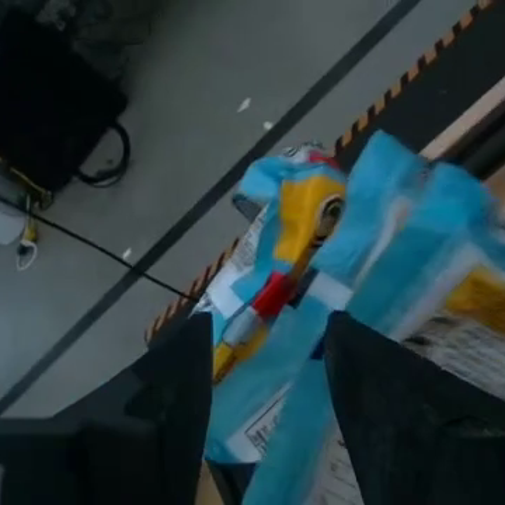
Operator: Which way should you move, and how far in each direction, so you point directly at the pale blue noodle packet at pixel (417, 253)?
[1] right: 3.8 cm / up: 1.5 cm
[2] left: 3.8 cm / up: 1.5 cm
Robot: 1
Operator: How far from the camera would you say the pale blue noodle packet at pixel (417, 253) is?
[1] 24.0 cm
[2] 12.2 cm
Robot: 2
